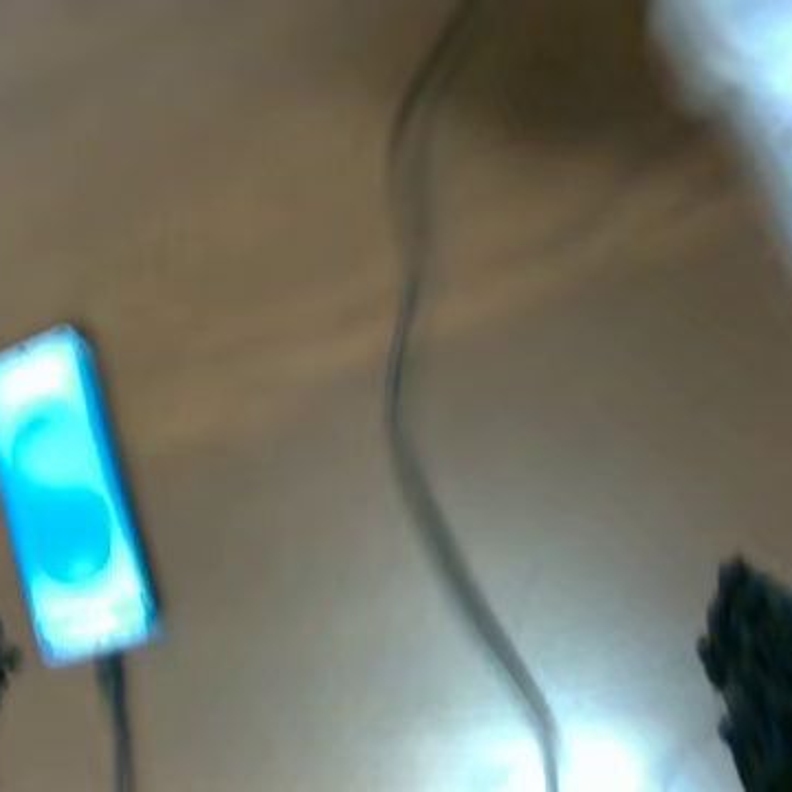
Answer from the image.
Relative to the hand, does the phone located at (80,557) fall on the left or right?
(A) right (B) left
(B) left
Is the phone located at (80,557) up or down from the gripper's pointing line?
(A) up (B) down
(B) down
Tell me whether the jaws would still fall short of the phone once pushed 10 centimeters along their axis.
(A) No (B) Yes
(B) Yes
